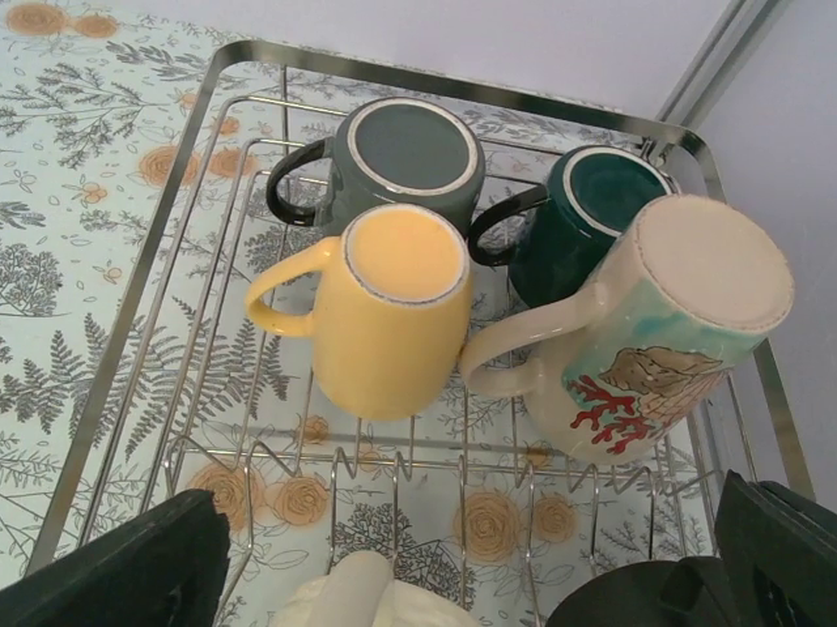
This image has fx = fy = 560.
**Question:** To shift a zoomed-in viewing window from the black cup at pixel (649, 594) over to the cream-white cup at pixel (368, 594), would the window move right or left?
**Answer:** left

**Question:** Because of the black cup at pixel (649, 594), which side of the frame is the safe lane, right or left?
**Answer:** left

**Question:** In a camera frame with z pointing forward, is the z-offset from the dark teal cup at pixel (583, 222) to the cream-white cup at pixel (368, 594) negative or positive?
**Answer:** negative

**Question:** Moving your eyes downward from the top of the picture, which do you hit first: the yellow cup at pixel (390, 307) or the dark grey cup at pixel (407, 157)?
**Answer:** the dark grey cup

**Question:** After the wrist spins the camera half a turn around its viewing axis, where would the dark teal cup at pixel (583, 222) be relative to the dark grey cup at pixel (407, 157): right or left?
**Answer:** left

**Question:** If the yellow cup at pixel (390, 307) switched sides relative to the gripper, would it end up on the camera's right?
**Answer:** yes

